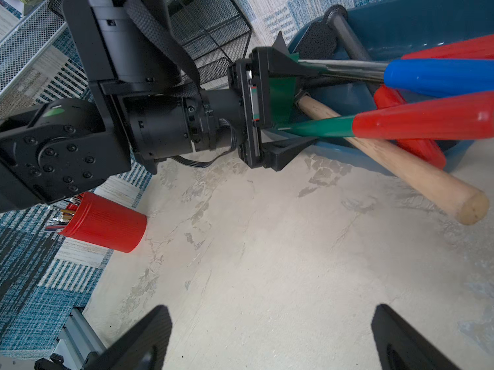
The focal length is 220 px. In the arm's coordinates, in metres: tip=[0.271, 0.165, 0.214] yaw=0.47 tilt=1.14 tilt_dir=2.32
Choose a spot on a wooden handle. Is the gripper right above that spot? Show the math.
Wooden handle: at (403, 170)
Where the gripper would land: (370, 342)
Offset right in the picture ≈ 0.075 m
Offset up in the picture ≈ 0.111 m
Picture right, in the arm's axes = (cos(yaw), sin(yaw)) = (cos(0.47), sin(0.47)) = (0.892, 0.453)
Picture up, in the arm's axes = (-sin(yaw), cos(yaw)) = (-0.453, 0.892)
Move = offset right * picture right + offset up * picture up = 0.075 * (0.892, 0.453) + 0.111 * (-0.453, 0.892) = (0.017, 0.133) m
New position = tip + move = (0.271, 0.165) + (0.017, 0.133) = (0.288, 0.298) m
Distance to move = sqrt(0.017^2 + 0.133^2) = 0.134 m
Lined up (within 0.02 m)? 0.134 >= 0.02, so no
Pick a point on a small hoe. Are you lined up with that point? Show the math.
Small hoe: at (430, 119)
Where the gripper would land: (370, 342)
Offset right in the picture ≈ 0.096 m
Offset up in the picture ≈ 0.112 m
Picture right, in the arm's axes = (cos(yaw), sin(yaw)) = (cos(0.47), sin(0.47)) = (0.892, 0.453)
Picture up, in the arm's axes = (-sin(yaw), cos(yaw)) = (-0.453, 0.892)
Move = offset right * picture right + offset up * picture up = 0.096 * (0.892, 0.453) + 0.112 * (-0.453, 0.892) = (0.035, 0.143) m
New position = tip + move = (0.271, 0.165) + (0.035, 0.143) = (0.306, 0.308) m
Distance to move = sqrt(0.035^2 + 0.143^2) = 0.147 m
Lined up (within 0.02 m)? 0.147 >= 0.02, so no
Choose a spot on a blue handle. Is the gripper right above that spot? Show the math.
Blue handle: at (453, 78)
Where the gripper would land: (370, 342)
Offset right in the picture ≈ 0.125 m
Offset up in the picture ≈ 0.153 m
Picture right, in the arm's axes = (cos(yaw), sin(yaw)) = (cos(0.47), sin(0.47)) = (0.892, 0.453)
Picture up, in the arm's axes = (-sin(yaw), cos(yaw)) = (-0.453, 0.892)
Move = offset right * picture right + offset up * picture up = 0.125 * (0.892, 0.453) + 0.153 * (-0.453, 0.892) = (0.042, 0.193) m
New position = tip + move = (0.271, 0.165) + (0.042, 0.193) = (0.313, 0.358) m
Distance to move = sqrt(0.042^2 + 0.193^2) = 0.198 m
Lined up (within 0.02 m)? 0.198 >= 0.02, so no
